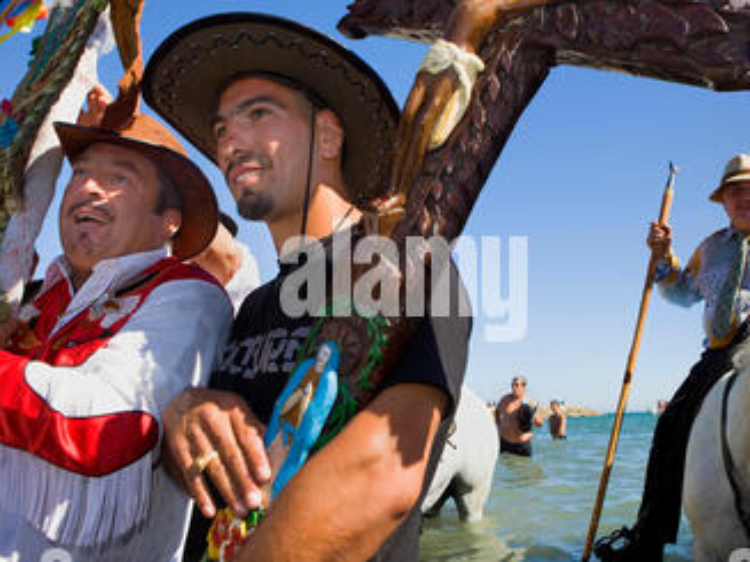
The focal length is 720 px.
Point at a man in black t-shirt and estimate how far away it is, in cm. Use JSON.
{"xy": [214, 432], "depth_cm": 93.6}
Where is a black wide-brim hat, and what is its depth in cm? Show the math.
Pixel: (276, 56)
Opposite edges: (157, 49), (395, 125)
Size in pixels = √((395 − 157)² + (125 − 49)²) = 250 px
Actual size ≈ 45.2 cm
Distance from the camera = focal length × actual size / size in pixels = 720 × 45.2 / 250 = 130.2 cm
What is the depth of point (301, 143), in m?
1.232
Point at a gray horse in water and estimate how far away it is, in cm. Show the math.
Pixel: (466, 462)
Opposite edges: (457, 512), (480, 397)
Size in pixels = √((480 − 457)² + (512 − 397)²) = 117 px
Actual size ≈ 63.9 cm
Distance from the camera = focal length × actual size / size in pixels = 720 × 63.9 / 117 = 393.2 cm
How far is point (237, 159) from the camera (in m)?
1.188
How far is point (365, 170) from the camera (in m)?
1.381
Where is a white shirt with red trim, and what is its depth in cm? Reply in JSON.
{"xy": [79, 443], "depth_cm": 99.4}
